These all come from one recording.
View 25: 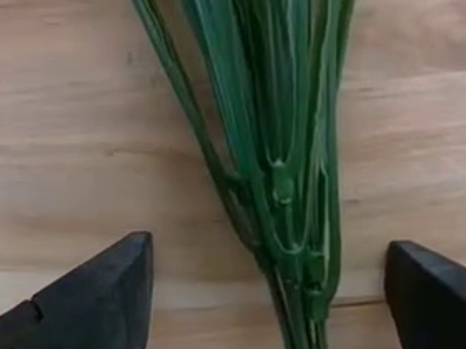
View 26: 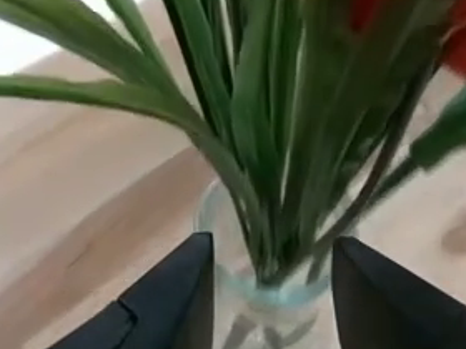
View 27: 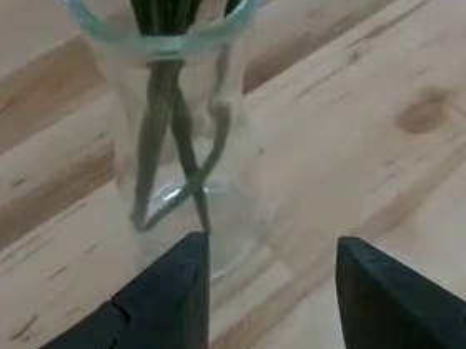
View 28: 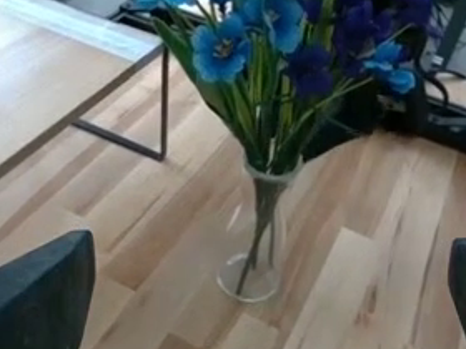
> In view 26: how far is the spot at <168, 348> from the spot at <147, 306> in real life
Approx. 11 mm
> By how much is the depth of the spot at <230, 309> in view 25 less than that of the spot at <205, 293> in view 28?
361 mm
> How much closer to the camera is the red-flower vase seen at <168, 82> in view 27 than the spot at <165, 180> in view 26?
195 mm
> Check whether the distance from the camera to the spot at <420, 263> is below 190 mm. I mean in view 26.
No
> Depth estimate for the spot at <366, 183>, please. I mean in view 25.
Approx. 113 mm
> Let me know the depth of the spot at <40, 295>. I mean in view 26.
Approx. 291 mm
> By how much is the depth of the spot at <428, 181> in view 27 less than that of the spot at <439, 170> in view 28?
396 mm
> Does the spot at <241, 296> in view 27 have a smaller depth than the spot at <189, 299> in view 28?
Yes
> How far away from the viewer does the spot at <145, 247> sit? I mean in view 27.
Approx. 238 mm
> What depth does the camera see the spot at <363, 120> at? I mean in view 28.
Approx. 470 mm
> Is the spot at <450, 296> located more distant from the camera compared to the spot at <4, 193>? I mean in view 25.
No
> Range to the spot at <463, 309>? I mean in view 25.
Approx. 79 mm
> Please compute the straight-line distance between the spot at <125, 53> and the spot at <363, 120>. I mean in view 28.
Approx. 216 mm
